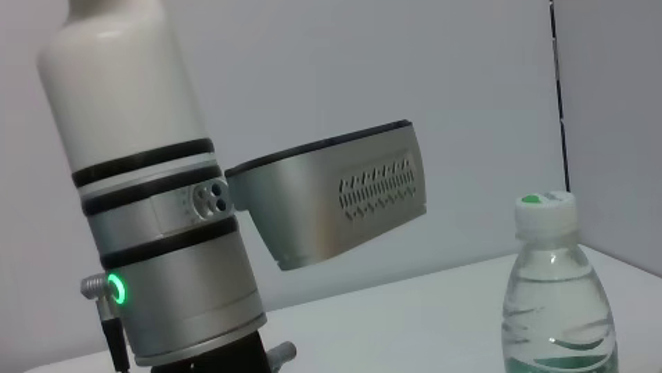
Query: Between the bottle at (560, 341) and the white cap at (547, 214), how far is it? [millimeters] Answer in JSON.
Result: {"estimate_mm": 66}
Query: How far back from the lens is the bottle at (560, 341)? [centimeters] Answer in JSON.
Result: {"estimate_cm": 42.8}
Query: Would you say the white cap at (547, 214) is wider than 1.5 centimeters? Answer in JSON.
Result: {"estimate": true}
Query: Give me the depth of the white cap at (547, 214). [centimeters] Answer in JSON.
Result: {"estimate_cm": 41.8}
